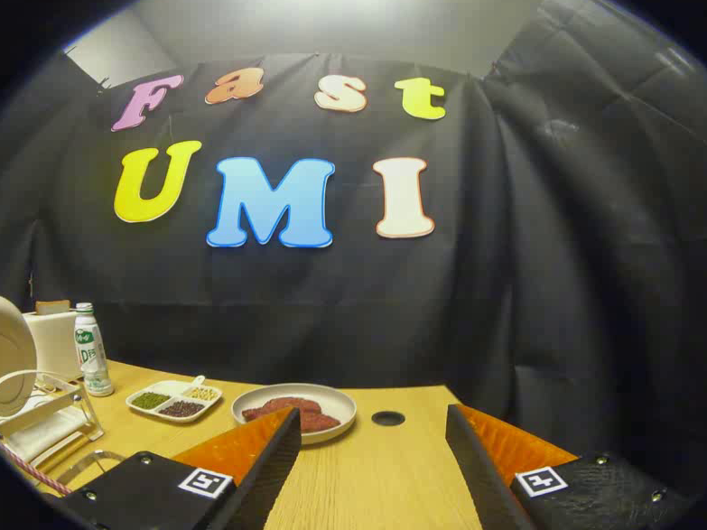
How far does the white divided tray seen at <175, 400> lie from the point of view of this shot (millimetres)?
I'd say 376 mm.
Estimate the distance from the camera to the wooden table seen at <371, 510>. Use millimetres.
Approximately 167 mm.
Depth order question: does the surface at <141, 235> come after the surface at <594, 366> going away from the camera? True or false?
true
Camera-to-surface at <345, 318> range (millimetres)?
About 744 mm.
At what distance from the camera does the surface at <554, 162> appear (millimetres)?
638 mm, roughly.
